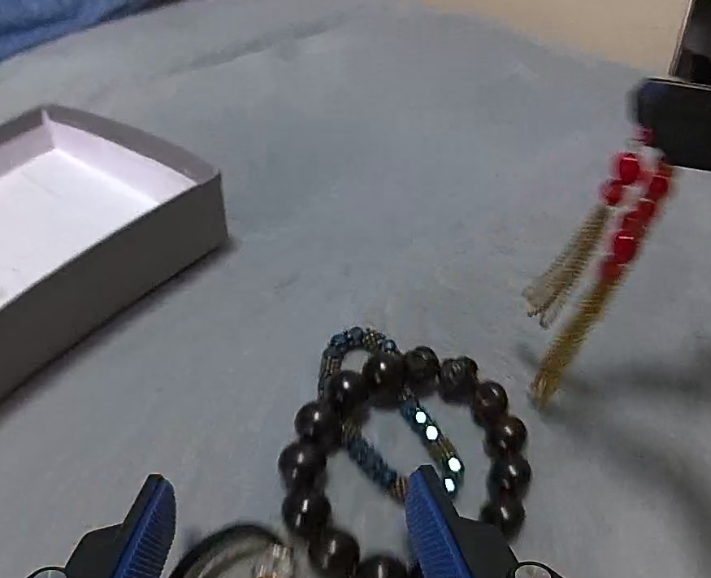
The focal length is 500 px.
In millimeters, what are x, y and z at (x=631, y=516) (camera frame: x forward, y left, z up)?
(137, -96, -71)

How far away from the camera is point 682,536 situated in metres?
0.131

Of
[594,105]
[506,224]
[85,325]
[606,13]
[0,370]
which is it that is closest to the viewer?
[0,370]

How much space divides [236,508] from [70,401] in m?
0.075

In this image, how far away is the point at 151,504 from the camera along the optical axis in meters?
0.091

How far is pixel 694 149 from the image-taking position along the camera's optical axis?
9.1cm

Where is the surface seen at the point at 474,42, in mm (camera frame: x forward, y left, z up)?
(545, -149, 300)

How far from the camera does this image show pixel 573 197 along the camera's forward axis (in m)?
0.290

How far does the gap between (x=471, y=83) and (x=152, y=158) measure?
12.33 inches

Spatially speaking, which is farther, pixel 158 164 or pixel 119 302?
pixel 158 164

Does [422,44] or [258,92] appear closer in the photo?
[258,92]

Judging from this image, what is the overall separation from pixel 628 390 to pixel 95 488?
19.9 centimetres

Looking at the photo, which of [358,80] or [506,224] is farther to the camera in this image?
[358,80]

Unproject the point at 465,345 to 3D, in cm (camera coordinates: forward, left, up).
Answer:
(19.0, -4.3, -2.1)

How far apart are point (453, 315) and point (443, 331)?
1.1cm

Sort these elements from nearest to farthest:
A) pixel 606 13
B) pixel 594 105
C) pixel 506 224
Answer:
1. pixel 506 224
2. pixel 594 105
3. pixel 606 13

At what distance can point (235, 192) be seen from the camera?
0.859ft

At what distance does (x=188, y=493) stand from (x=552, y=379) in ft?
0.413

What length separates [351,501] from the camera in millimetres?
139

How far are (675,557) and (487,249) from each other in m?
0.160

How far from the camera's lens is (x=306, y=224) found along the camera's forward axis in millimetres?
242

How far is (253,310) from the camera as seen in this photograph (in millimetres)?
195

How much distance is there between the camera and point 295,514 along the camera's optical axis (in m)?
0.122
